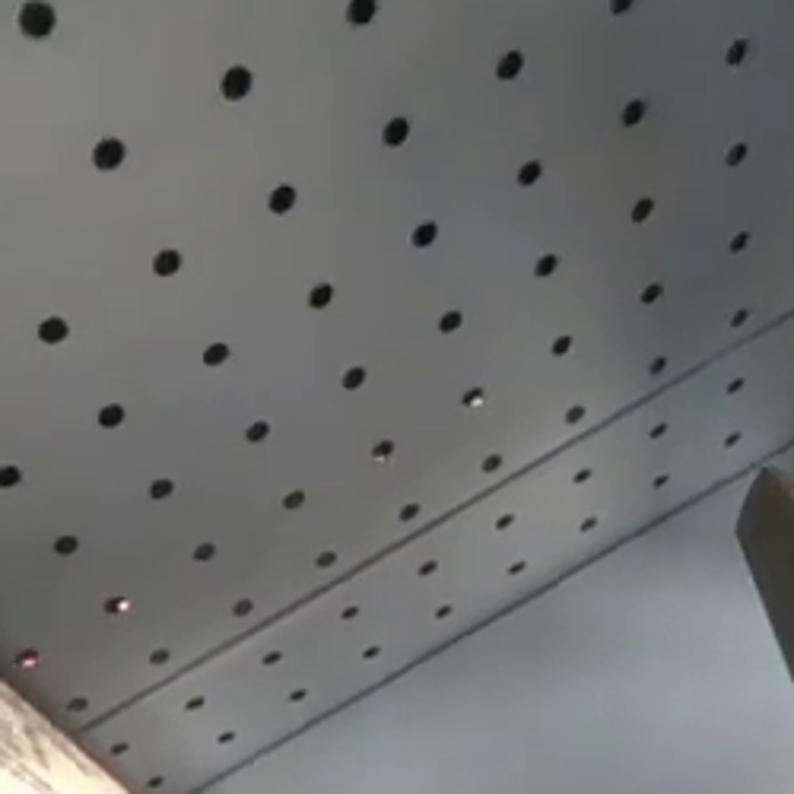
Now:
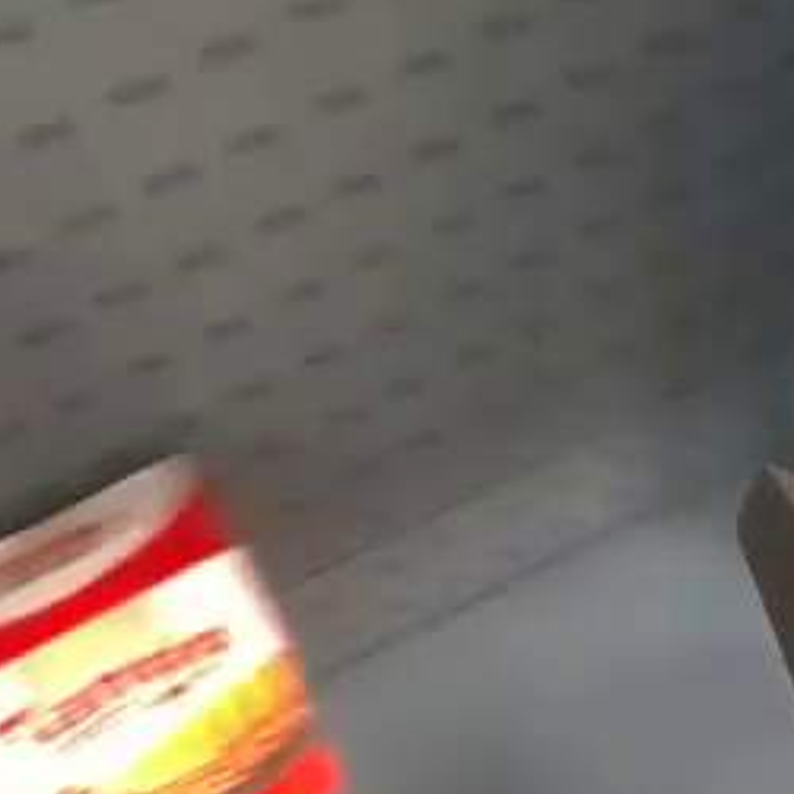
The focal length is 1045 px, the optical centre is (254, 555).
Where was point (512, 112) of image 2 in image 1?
[361, 9]
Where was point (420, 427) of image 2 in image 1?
[282, 484]
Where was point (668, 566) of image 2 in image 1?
[651, 615]
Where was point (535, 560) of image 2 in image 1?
[472, 616]
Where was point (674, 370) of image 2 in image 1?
[652, 362]
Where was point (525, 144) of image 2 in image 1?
[389, 60]
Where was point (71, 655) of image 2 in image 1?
out of view
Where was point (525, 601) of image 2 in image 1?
[462, 669]
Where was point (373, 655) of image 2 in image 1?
[264, 752]
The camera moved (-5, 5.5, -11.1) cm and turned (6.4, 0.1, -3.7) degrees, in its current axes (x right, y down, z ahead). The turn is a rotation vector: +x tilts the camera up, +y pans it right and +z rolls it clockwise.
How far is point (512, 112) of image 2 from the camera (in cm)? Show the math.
In image 1: (361, 9)
Lens distortion: small
Corrected for the turn = (361, 9) rotated by (-6.4, -0.1, 3.7) degrees = (384, 157)
Disparity in x = 384 - 512 = -128 px
Pixels from centre = 384 - 254 = 130 px
Depth = (focal length * move right - pixels from centre * move ahead) / disparity = (1045 * (-5) - 130 * (-11.1)) / (-128) = (-5225 - (-1443)) / (-128) = -3782 / (-128) = 29.5 cm
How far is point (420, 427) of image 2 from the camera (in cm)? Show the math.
In image 1: (282, 484)
Lens distortion: small
Corrected for the turn = (282, 484) rotated by (-6.4, -0.1, 3.7) degrees = (281, 603)
Disparity in y = 603 - 427 = 176 px
Pixels from centre = 603 - 555 = 48 px
Depth = (focal length * move down - pixels from centre * move ahead) / disparity = (1045 * 5.5 - 48 * (-11.1)) / 176 = (5747.5 - (-532.8)) / 176 = 6280.3 / 176 = 35.7 cm
